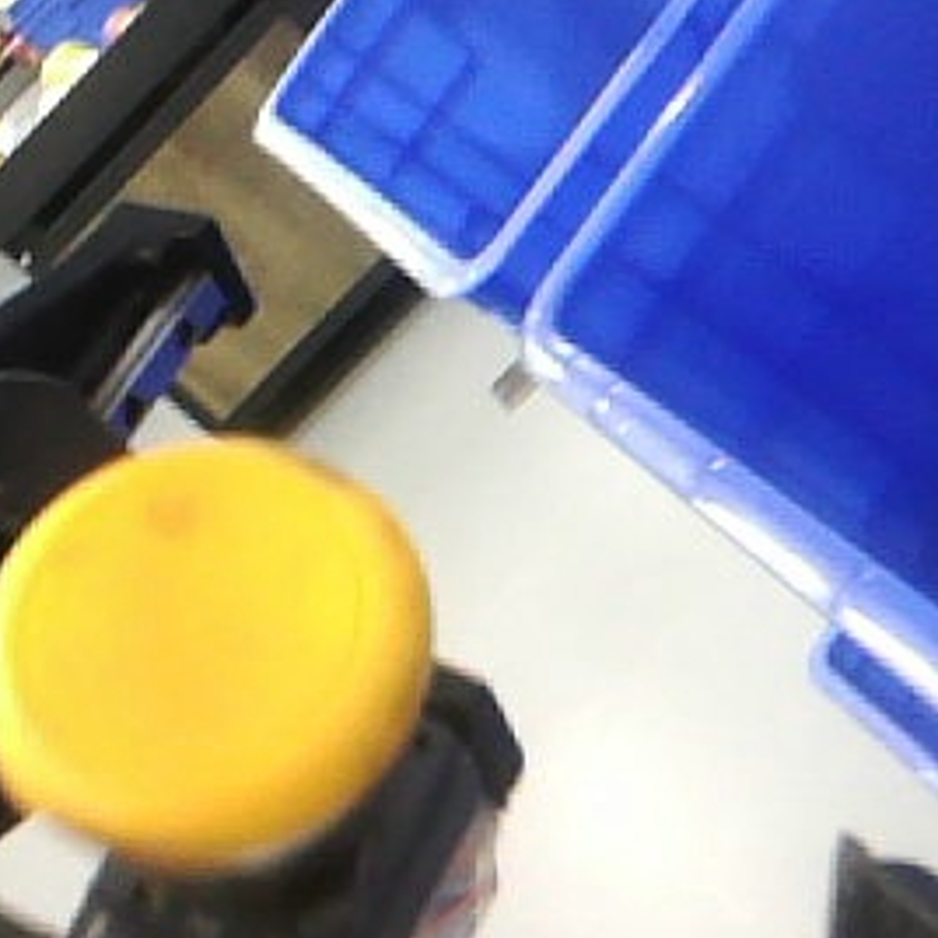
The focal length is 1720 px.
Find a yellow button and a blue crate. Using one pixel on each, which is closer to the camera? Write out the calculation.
Yellow button: at (204, 645), depth ~ 14.0 cm
Blue crate: at (880, 299), depth ~ 55.0 cm
Depths: 14.0 < 55.0
Closer: yellow button
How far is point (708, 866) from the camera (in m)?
1.67
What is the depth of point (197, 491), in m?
0.15
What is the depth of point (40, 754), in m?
0.14
